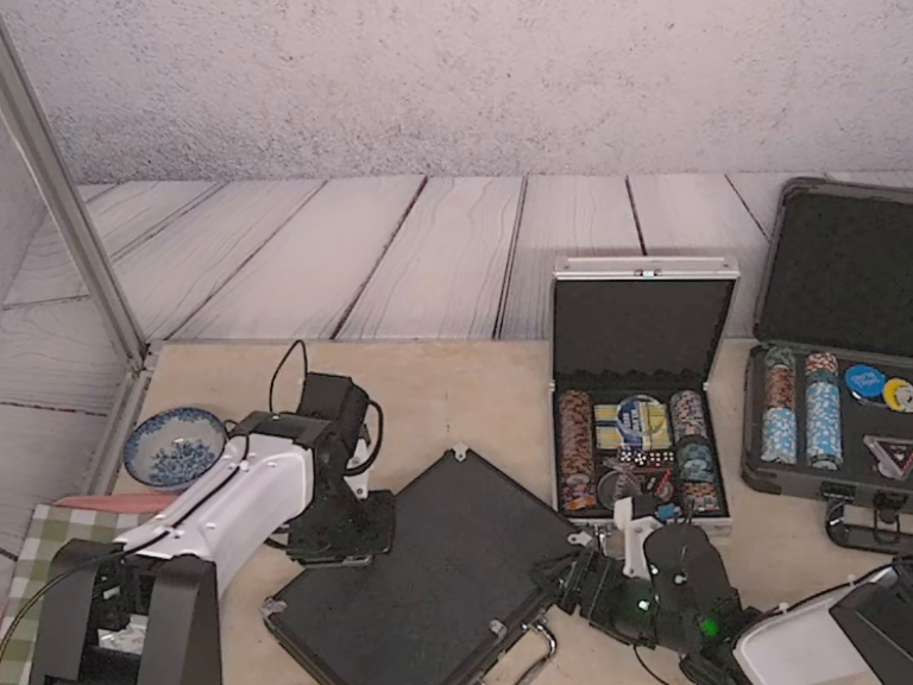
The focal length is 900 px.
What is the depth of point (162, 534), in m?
0.539
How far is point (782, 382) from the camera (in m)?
1.108
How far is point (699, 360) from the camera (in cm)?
112.7
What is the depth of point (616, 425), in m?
1.111
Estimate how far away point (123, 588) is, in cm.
53.6
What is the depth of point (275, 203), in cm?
110.1
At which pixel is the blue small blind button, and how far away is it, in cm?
(866, 382), 110.9 cm
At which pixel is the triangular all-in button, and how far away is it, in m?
(896, 458), 1.049 m
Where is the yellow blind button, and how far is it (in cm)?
(898, 394), 110.3 cm
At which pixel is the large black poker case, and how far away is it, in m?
(895, 363), 1.126 m
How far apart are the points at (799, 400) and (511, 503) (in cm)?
38.1
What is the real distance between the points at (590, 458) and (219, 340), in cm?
55.7
